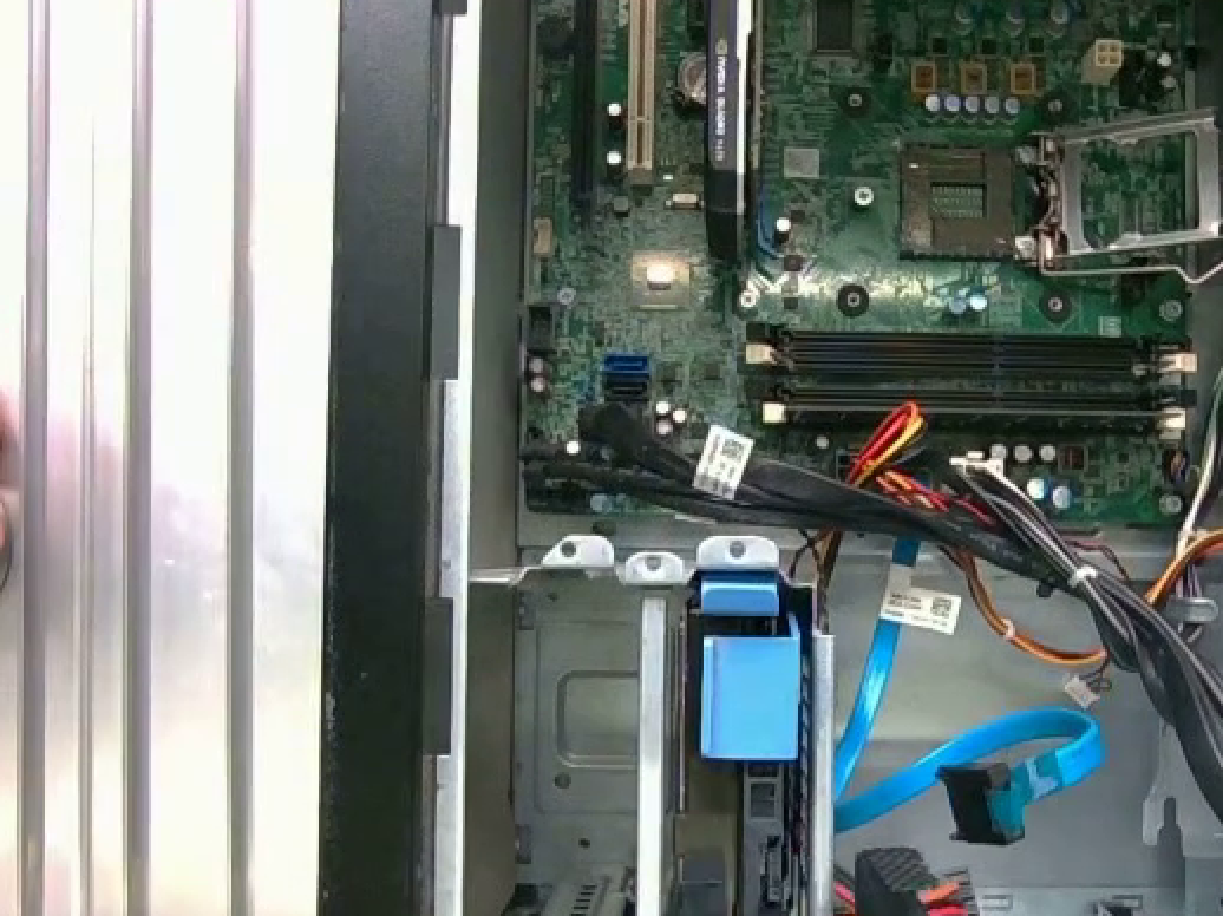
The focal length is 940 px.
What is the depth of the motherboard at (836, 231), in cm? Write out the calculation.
Actual span ≈ 21.9 cm
Edges: (530, 222), (1144, 241)
Span in the image = √((1144 − 530)² + (241 − 222)²) = 614 px
Depth = focal length × actual span ÷ span in the image = 940 × 21.9 ÷ 614 = 33.5 cm
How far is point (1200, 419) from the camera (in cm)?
35.1
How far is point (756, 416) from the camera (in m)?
0.342
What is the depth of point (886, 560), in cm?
35.4
